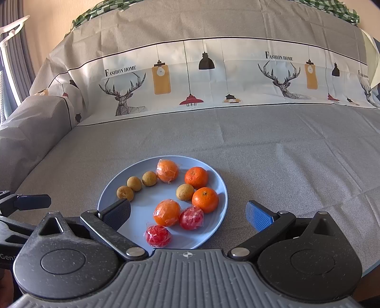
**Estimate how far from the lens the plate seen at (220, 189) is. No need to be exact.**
26cm

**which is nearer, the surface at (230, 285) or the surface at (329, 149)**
the surface at (230, 285)

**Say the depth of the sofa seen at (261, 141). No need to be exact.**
37cm

